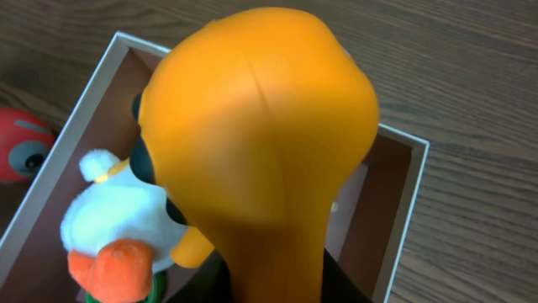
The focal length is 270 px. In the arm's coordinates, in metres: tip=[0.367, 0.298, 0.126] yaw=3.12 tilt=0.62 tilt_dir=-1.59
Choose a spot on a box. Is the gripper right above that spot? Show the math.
Box: pixel (368, 221)
Spot straight below the gripper: (265, 250)
Offset right in the image ≈ 0.070 m
Offset up in the image ≈ 0.005 m
Image right, in the arm's axes = (cos(yaw), sin(yaw)) = (cos(3.12), sin(3.12)) = (-1.000, 0.022)
Image up, in the arm's axes = (-sin(yaw), cos(yaw)) = (-0.022, -1.000)
Move = offset right * image right + offset up * image up = 0.070 * (-1.000, 0.022) + 0.005 * (-0.022, -1.000) = (-0.070, -0.003) m
Goal = tip + move = (0.367, 0.298) + (-0.070, -0.003) = (0.297, 0.295) m
Length of the move = sqrt((-0.070)^2 + (-0.003)^2) = 0.070 m
Lined up (within 0.02 m)? 0.070 >= 0.02, so no
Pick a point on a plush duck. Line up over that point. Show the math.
Plush duck: pixel (120, 232)
Spot straight below the gripper: (265, 250)
Offset right in the image ≈ -0.084 m
Offset up in the image ≈ -0.001 m
Image right, in the arm's axes = (cos(yaw), sin(yaw)) = (cos(3.12), sin(3.12)) = (-1.000, 0.022)
Image up, in the arm's axes = (-sin(yaw), cos(yaw)) = (-0.022, -1.000)
Move = offset right * image right + offset up * image up = -0.084 * (-1.000, 0.022) + (-0.001) * (-0.022, -1.000) = (0.084, -0.001) m
Goal = tip + move = (0.367, 0.298) + (0.084, -0.001) = (0.451, 0.297) m
Length of the move = sqrt(0.084^2 + (-0.001)^2) = 0.084 m
Lined up before the move (within 0.02 m)? 0.084 >= 0.02, so no
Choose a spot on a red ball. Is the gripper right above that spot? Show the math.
Red ball: pixel (27, 137)
Spot straight below the gripper: (265, 250)
Offset right in the image ≈ -0.185 m
Offset up in the image ≈ 0.064 m
Image right, in the arm's axes = (cos(yaw), sin(yaw)) = (cos(3.12), sin(3.12)) = (-1.000, 0.022)
Image up, in the arm's axes = (-sin(yaw), cos(yaw)) = (-0.022, -1.000)
Move = offset right * image right + offset up * image up = -0.185 * (-1.000, 0.022) + 0.064 * (-0.022, -1.000) = (0.184, -0.068) m
Goal = tip + move = (0.367, 0.298) + (0.184, -0.068) = (0.551, 0.230) m
Length of the move = sqrt(0.184^2 + (-0.068)^2) = 0.196 m
Lined up (within 0.02 m)? 0.196 >= 0.02, so no
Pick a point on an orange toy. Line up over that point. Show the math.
Orange toy: pixel (258, 116)
Spot straight below the gripper: (265, 250)
Offset right in the image ≈ -0.002 m
Offset up in the image ≈ 0.035 m
Image right, in the arm's axes = (cos(yaw), sin(yaw)) = (cos(3.12), sin(3.12)) = (-1.000, 0.022)
Image up, in the arm's axes = (-sin(yaw), cos(yaw)) = (-0.022, -1.000)
Move = offset right * image right + offset up * image up = -0.002 * (-1.000, 0.022) + 0.035 * (-0.022, -1.000) = (0.001, -0.035) m
Goal = tip + move = (0.367, 0.298) + (0.001, -0.035) = (0.368, 0.263) m
Length of the move = sqrt(0.001^2 + (-0.035)^2) = 0.035 m
Lined up before the move (within 0.02 m)? 0.035 >= 0.02, so no
